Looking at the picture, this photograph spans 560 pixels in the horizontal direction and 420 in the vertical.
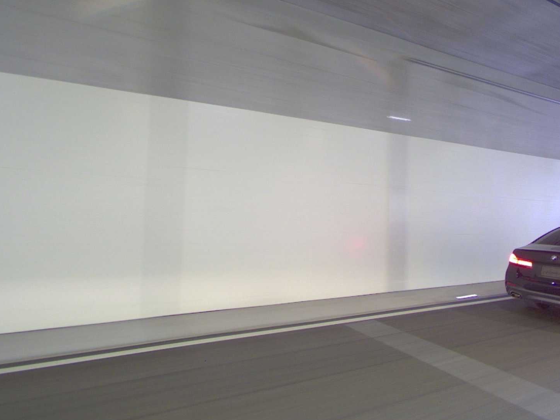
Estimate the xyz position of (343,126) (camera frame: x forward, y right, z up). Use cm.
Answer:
(686, 117, 145)

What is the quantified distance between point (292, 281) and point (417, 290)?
2747mm

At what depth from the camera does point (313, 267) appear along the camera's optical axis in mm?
6550

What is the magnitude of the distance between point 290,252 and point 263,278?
2.03 ft

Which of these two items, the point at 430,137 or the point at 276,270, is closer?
the point at 276,270

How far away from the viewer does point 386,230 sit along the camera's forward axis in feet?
23.9

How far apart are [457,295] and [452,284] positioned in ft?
4.30

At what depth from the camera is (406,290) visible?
7360 millimetres

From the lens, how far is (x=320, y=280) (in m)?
6.67

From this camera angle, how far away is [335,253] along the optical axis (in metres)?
6.75

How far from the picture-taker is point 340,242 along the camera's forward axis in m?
6.85

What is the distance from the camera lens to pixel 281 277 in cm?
629

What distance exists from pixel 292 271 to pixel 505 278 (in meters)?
3.16

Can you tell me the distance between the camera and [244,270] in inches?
236

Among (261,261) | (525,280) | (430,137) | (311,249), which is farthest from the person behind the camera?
(430,137)

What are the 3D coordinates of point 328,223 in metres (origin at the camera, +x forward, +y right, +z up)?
(6.71, 0.87, -0.23)

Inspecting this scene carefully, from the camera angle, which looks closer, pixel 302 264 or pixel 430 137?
pixel 302 264

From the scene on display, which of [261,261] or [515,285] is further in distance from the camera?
[261,261]

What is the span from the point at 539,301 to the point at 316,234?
3.37 metres

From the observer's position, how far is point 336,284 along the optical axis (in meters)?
6.77

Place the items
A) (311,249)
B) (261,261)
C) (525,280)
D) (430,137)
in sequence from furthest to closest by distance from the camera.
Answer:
1. (430,137)
2. (311,249)
3. (261,261)
4. (525,280)

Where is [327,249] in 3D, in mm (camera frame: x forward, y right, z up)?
(6674, 851, -664)

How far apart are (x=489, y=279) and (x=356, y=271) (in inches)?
93.2
